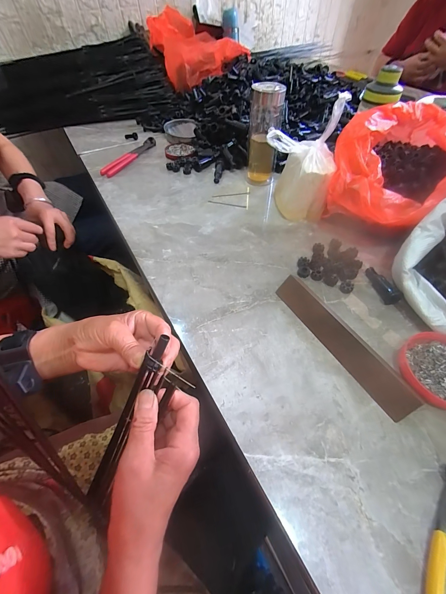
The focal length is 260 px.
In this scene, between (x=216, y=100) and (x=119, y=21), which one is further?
(x=119, y=21)

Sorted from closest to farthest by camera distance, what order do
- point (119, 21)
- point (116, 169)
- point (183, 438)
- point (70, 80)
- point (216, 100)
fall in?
point (183, 438), point (116, 169), point (216, 100), point (70, 80), point (119, 21)

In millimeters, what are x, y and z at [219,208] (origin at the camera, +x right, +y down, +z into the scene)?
(-7, -188, 549)

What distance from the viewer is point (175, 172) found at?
645 mm

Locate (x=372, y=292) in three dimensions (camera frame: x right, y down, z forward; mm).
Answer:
(234, -8, 405)

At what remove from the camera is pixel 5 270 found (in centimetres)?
67.7

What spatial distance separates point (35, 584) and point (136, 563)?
111 mm

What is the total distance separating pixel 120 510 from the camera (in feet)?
0.688

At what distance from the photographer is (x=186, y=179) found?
629 mm

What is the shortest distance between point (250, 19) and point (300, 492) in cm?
187.5

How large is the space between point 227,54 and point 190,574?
4.299 ft

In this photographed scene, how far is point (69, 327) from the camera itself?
1.022 ft

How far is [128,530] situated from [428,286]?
1.436 feet

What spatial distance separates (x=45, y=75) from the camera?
0.925 meters

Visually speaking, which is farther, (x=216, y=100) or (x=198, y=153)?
(x=216, y=100)

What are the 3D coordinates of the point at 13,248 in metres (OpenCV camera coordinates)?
(-0.411, -0.095, 0.505)

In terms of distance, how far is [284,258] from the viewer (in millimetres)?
449

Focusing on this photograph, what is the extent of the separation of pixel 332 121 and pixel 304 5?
1626mm

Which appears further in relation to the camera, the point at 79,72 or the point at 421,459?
the point at 79,72

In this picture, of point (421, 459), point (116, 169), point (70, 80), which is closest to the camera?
point (421, 459)

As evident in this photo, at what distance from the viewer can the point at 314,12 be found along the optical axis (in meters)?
1.439

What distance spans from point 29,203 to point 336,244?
70.8 cm

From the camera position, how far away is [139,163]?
26.57 inches
